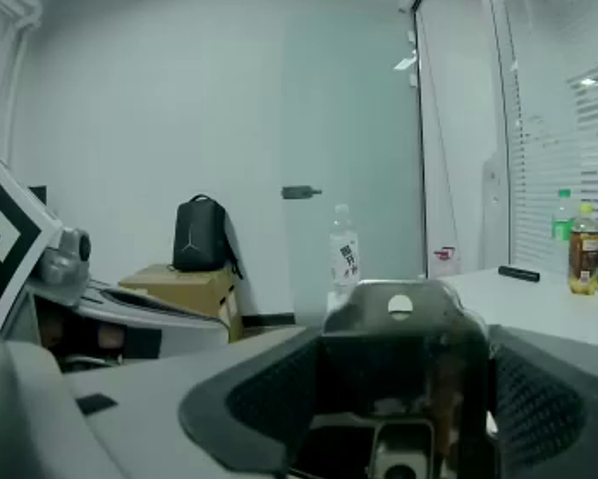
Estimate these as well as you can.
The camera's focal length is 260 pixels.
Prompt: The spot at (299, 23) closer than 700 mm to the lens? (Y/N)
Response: N

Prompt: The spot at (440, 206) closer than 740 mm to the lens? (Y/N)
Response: N

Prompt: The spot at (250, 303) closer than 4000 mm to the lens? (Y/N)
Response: Y

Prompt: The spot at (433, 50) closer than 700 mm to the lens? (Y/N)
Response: N

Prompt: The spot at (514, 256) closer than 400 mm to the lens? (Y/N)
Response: N

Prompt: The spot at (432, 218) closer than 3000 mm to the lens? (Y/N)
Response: Y

